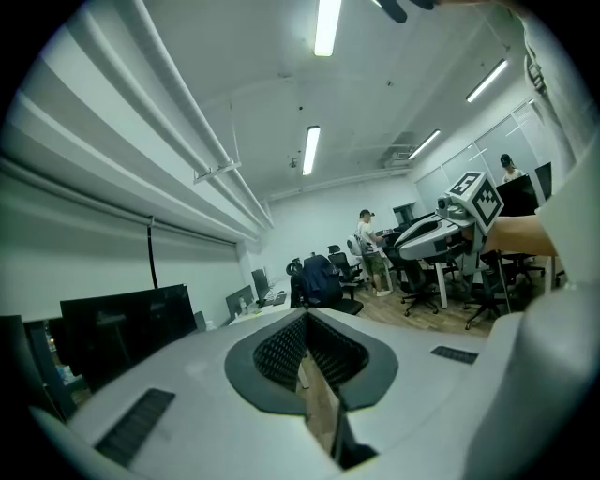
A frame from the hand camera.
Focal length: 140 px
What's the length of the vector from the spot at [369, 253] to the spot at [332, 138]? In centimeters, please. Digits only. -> 242.9
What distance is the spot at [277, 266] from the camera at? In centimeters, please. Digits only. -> 329.7
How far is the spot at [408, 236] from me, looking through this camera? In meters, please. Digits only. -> 0.218
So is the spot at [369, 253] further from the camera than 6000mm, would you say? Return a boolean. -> False
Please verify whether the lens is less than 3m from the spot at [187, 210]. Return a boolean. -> True
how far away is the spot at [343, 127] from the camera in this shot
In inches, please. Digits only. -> 89.9
